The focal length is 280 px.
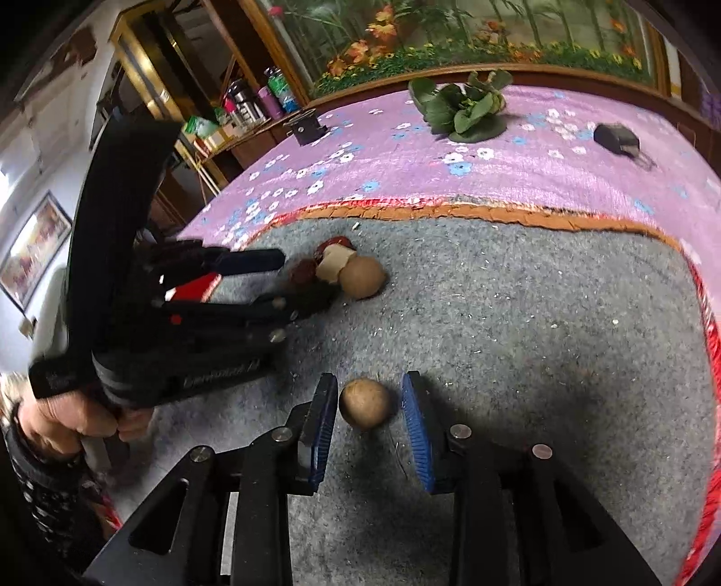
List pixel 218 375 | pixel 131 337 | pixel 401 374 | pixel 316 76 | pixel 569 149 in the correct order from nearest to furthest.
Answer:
pixel 131 337
pixel 218 375
pixel 401 374
pixel 569 149
pixel 316 76

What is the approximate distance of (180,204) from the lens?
2970 mm

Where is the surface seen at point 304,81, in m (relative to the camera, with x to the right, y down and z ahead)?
(-0.343, -1.236, 1.092)

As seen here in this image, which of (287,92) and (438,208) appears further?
(287,92)

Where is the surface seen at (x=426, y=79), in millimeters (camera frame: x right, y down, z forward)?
(75, -294, 256)

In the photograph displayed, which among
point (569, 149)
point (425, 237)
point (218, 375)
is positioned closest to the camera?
point (218, 375)

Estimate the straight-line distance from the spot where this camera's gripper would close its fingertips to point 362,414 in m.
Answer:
0.02

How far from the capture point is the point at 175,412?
0.544 ft

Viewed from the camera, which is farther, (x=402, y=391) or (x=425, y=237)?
(x=425, y=237)

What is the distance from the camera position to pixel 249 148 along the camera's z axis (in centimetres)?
138.0

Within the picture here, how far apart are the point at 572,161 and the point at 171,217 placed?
14.007 ft

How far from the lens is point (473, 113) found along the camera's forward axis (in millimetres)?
230

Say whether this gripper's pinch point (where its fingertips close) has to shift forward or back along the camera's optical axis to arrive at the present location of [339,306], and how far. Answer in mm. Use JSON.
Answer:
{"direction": "forward", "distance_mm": 41}

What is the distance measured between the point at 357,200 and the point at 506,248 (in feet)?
0.45

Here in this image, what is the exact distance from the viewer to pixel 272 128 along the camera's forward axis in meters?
1.23

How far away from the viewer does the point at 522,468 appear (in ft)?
0.20

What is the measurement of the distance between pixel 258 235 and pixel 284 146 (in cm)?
39.5

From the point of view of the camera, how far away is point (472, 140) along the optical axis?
0.829 feet

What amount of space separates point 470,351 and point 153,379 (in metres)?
0.14

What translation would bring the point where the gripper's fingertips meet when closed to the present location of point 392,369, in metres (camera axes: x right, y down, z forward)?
(0.011, -0.007, 0.005)

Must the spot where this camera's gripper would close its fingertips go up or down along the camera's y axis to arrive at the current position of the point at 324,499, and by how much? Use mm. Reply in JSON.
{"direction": "down", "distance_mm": 49}

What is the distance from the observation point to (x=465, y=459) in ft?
0.22

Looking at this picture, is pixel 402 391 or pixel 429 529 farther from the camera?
pixel 402 391

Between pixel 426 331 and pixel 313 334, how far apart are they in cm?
6.8

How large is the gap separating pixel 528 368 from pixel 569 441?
39mm

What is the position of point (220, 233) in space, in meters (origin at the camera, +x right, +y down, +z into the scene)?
(-0.213, -0.111, 0.349)

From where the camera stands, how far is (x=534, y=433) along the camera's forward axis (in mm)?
92
